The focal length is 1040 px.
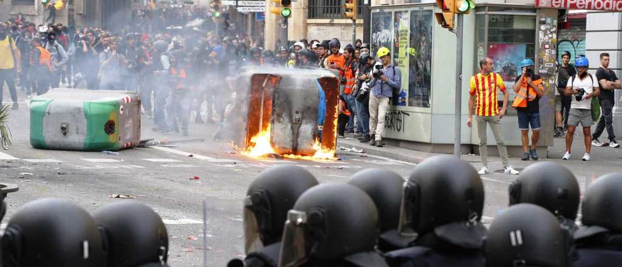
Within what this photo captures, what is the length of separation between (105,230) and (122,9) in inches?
2737

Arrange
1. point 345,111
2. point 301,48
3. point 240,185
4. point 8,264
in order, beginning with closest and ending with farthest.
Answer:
point 8,264, point 240,185, point 345,111, point 301,48

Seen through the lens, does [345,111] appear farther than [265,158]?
Yes

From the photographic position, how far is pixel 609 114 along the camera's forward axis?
17797mm

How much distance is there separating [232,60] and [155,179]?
11.2 metres

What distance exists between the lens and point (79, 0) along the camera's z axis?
203 ft

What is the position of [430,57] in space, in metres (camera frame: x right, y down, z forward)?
(1.95, -1.23, 16.92)

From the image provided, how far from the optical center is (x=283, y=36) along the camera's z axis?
24.2 meters

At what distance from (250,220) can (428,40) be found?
510 inches

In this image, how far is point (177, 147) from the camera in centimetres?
1689

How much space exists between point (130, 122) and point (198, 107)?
22.3ft

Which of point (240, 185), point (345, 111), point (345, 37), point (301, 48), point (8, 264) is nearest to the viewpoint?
point (8, 264)

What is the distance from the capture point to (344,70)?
65.4 feet

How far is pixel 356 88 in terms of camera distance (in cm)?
1880

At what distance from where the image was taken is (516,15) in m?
16.5

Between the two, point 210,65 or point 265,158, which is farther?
point 210,65

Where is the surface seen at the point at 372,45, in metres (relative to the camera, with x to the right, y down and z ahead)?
(1.11, -1.60, 18.98)

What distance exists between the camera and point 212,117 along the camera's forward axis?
2425 centimetres

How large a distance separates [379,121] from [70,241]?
46.5 feet

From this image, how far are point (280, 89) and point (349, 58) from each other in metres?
4.56

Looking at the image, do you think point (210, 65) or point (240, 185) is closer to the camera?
point (240, 185)

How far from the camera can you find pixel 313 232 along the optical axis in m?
3.80

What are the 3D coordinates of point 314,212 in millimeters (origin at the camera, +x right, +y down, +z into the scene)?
(12, 289, 3795)
